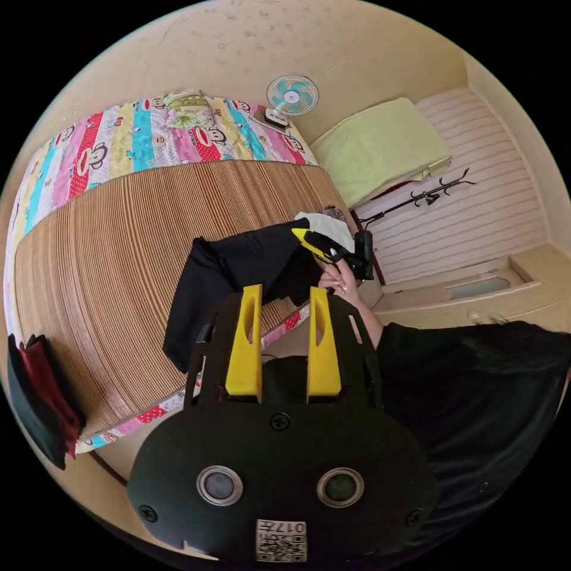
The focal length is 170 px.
[request] In this picture, how far from the camera is pixel [367, 189] in centimetres?
[reply] Roughly 159.2 cm
[request] closest to cam between pixel [284, 159] and pixel [161, 292]?
[reply] Pixel [161, 292]
[request] Distance of pixel [233, 237] from the lens in centimetres?
[reply] Roughly 56.6 cm
[request] Could you estimate how far pixel [436, 254] is from the camera in centimetres?
[reply] Roughly 174.8 cm
